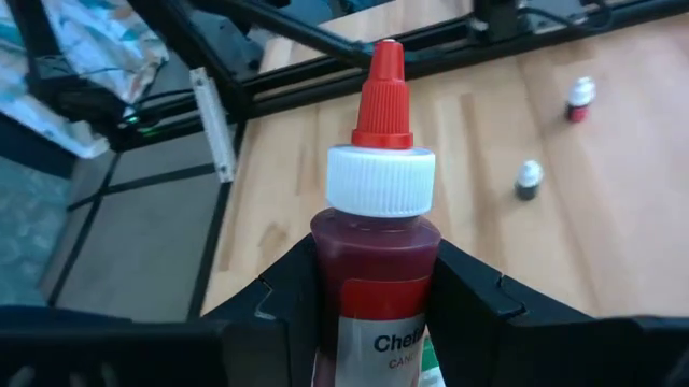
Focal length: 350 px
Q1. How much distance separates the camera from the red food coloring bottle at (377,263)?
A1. roughly 8.1 centimeters

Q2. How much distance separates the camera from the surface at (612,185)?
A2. roughly 30.4 centimeters

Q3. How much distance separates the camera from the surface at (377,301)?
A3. roughly 8.3 centimeters

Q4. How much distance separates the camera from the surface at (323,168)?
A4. roughly 43.3 centimeters

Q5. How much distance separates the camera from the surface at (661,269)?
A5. roughly 26.1 centimeters

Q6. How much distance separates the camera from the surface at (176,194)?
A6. roughly 178.4 centimeters

